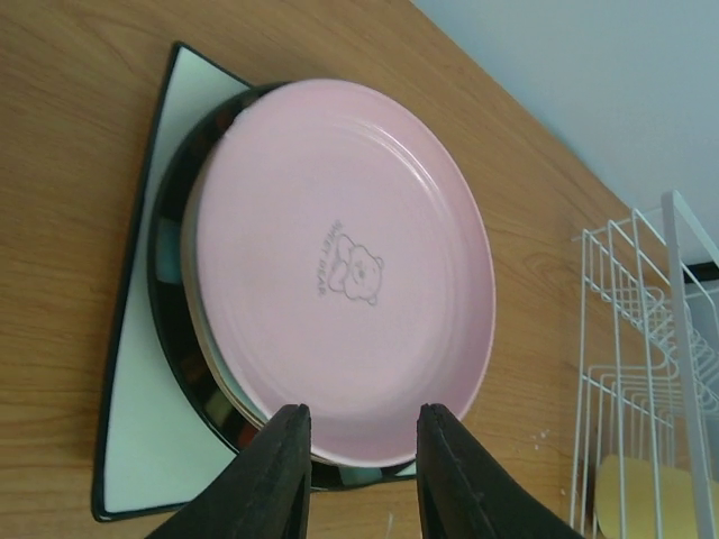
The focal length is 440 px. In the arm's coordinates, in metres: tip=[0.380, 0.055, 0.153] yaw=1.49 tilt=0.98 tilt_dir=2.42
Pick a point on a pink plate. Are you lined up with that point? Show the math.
Pink plate: at (345, 275)
Where the gripper would land, going straight down: (174, 419)
Gap right in the picture ≈ 0.079 m
Gap up in the picture ≈ 0.074 m
Picture right, in the arm's axes = (cos(yaw), sin(yaw)) = (cos(1.49), sin(1.49)) = (0.081, 0.997)
Picture up, in the arm's axes = (-sin(yaw), cos(yaw)) = (-0.997, 0.081)
Move = gap right · picture right + gap up · picture up = 0.079 · (0.081, 0.997) + 0.074 · (-0.997, 0.081) = (-0.067, 0.085) m
Goal = tip + move = (0.380, 0.055) + (-0.067, 0.085) = (0.313, 0.140) m
Distance to move = √((-0.067)² + 0.085²) = 0.108 m
Lined up (within 0.02 m)? 0.108 ≥ 0.02, so no
